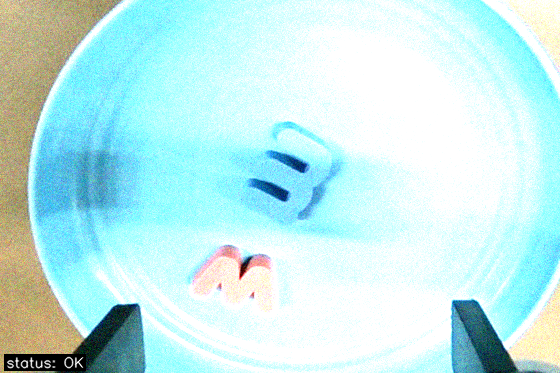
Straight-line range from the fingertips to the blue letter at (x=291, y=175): 5.0 cm.
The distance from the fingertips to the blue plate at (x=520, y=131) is 10.4 cm.
